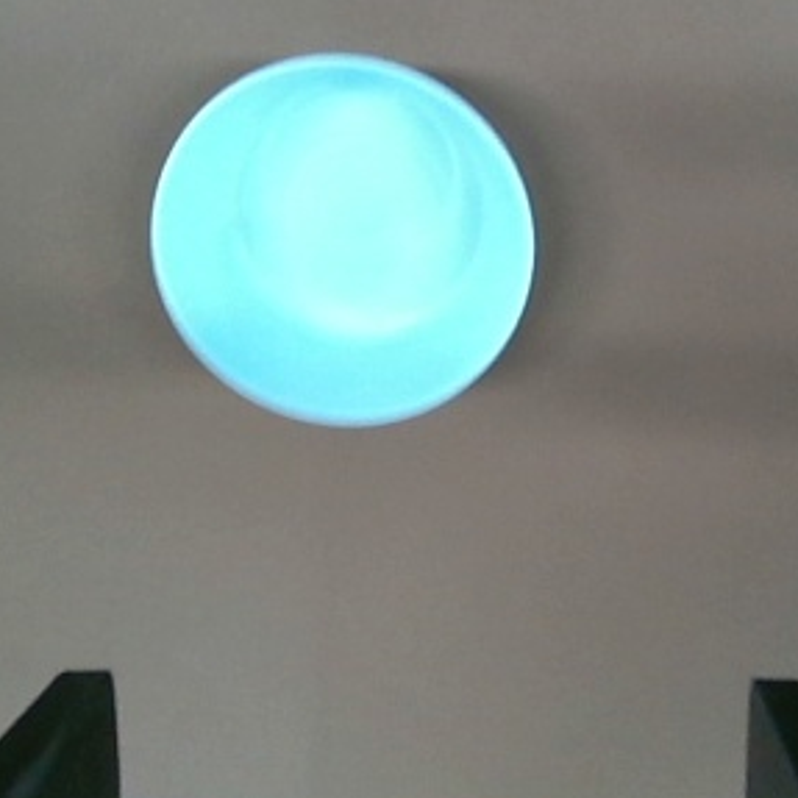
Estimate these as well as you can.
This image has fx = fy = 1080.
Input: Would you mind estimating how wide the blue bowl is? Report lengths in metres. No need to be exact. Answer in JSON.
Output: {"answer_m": 0.12}
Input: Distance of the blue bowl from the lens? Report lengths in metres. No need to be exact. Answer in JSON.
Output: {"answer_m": 0.38}
